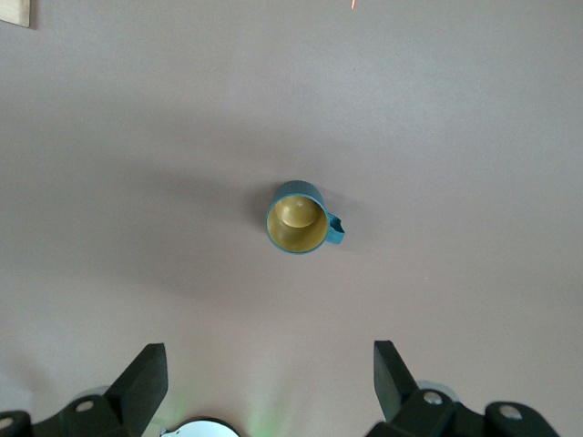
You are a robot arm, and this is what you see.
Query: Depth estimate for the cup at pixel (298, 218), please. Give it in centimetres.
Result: ~53.5 cm.
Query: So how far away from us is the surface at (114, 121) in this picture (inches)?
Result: ~19.9 in.
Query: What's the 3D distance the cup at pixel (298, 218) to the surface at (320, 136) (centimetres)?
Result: ~12.6 cm.
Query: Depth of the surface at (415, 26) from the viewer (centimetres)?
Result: ~45.3 cm.
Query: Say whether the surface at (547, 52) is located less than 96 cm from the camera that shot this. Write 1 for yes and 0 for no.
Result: 1
